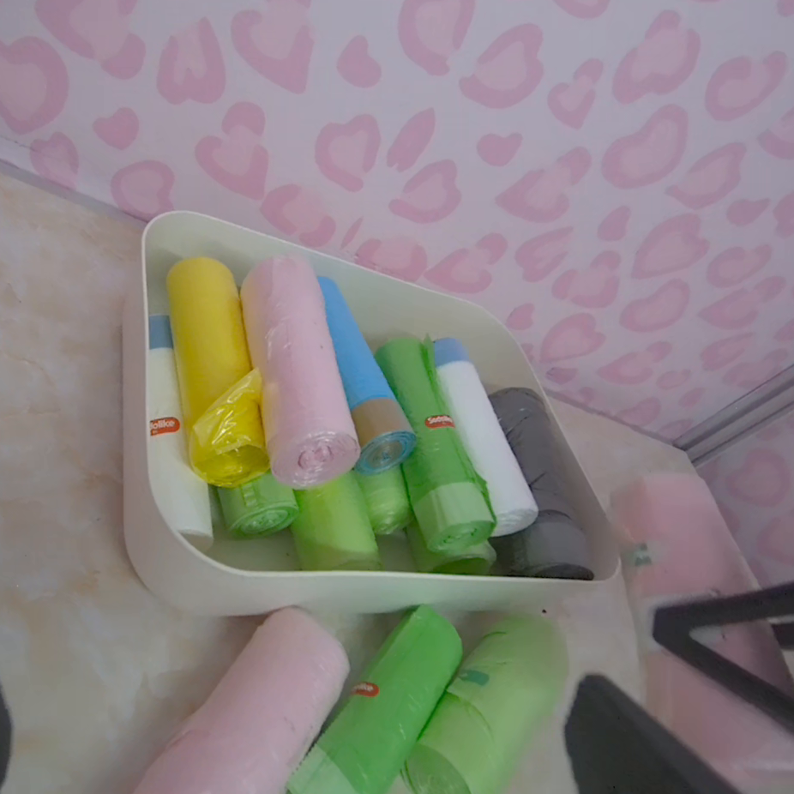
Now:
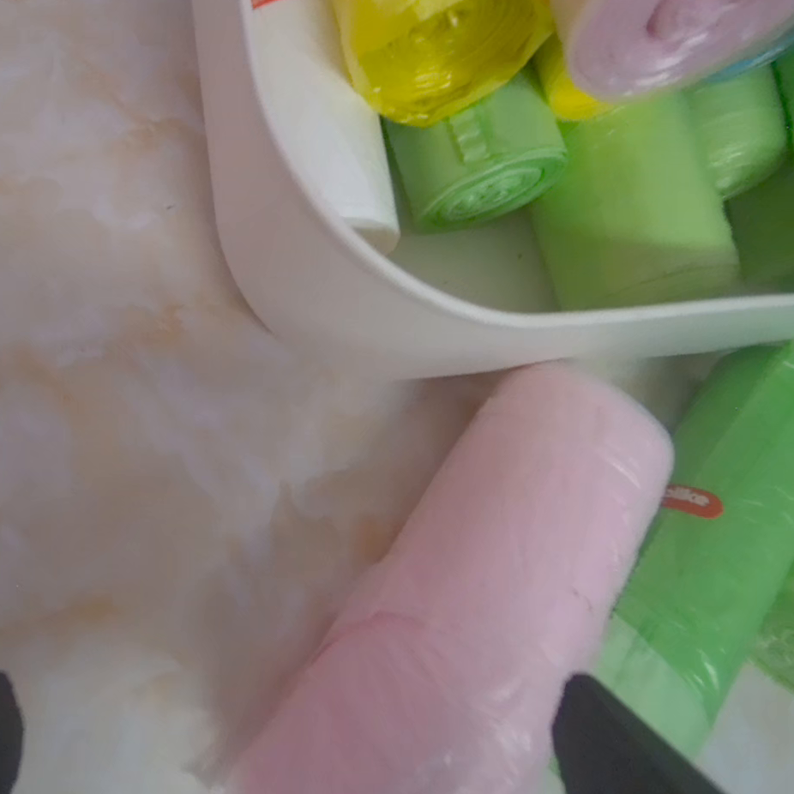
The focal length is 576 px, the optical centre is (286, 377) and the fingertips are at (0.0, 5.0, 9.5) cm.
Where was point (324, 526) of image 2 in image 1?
[166, 703]
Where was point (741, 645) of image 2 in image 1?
[387, 770]
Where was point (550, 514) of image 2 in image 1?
[277, 681]
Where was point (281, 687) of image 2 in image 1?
[132, 786]
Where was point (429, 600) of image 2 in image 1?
[213, 723]
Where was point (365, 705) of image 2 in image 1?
[174, 768]
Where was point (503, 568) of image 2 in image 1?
[251, 705]
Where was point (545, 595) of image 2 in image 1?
[269, 718]
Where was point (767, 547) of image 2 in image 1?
[403, 714]
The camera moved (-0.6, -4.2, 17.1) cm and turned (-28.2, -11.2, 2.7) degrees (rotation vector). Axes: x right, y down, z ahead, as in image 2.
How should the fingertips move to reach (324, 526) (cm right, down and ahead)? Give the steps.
In image 1: (166, 703)
Lens distortion: small, but non-square pixels can throw off triangulation
Depth by eye ≈ 16.6 cm
Right of the camera ≈ 1.1 cm
Down from the camera ≈ 4.0 cm
From the fingertips = (right, down, depth) - fingertips = (1.1, 4.0, 16.6) - (0.0, 5.0, 9.5) = (1.1, -1.0, 7.1) cm
Between the fingers? no
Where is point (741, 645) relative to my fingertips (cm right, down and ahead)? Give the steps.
In image 1: (387, 770)
Lens distortion: small
With the camera's turn undone = (387, 770) rotated by (28.2, 11.2, -2.7) degrees = (492, 441)
Shift in x = 492 - 741 = -249 px
Pixels from centre = 492 - 286 = 206 px
Depth = (focal length · move right - pixels from centre · move ahead) / shift = (576 · (-0.6) - 206 · 17.1) / (-249) = (-345.6 - 3522.6) / (-249) = -3868.2 / (-249) = 15.5 cm
Right of the camera ≈ 12.3 cm
Down from the camera ≈ 6.8 cm
From the fingertips = (right, down, depth) - fingertips = (12.3, 6.8, 15.5) - (0.0, 5.0, 9.5) = (12.3, 1.8, 6.0) cm
Between the fingers? no
